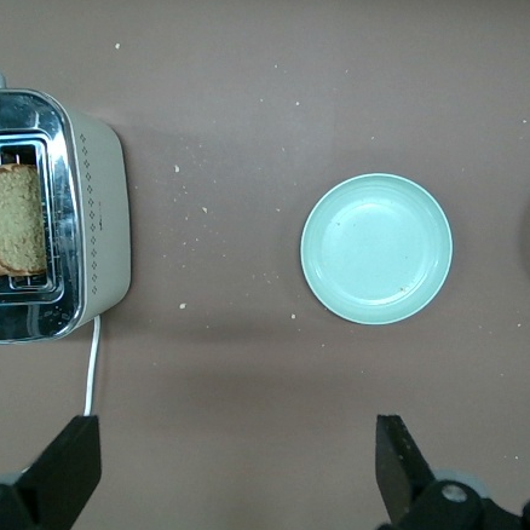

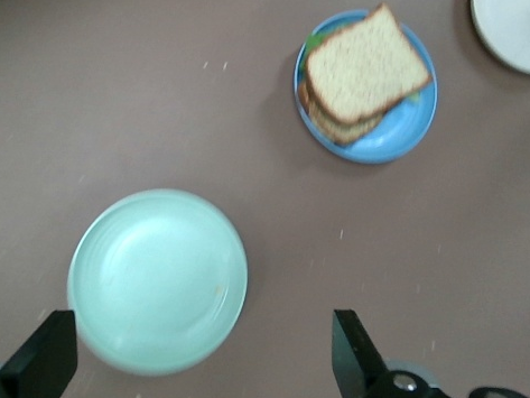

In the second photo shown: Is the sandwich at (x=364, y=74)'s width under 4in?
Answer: no
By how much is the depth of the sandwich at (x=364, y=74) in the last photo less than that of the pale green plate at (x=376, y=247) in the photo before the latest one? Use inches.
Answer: 3.9in
